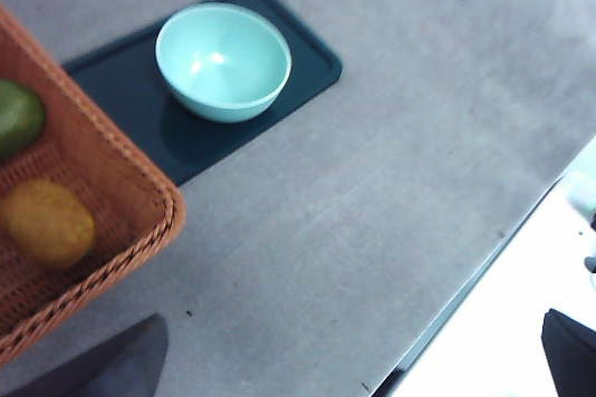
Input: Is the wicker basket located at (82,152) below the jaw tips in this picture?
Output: No
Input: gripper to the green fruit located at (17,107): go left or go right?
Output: Left
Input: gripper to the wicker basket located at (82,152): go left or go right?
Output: Left
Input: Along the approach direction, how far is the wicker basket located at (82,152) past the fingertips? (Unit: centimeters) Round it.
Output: 30 centimeters
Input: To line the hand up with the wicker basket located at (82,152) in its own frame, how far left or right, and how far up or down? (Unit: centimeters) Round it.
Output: Left: 23 centimeters / down: 4 centimeters
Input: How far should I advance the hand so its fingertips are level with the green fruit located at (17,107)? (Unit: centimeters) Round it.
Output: 29 centimeters
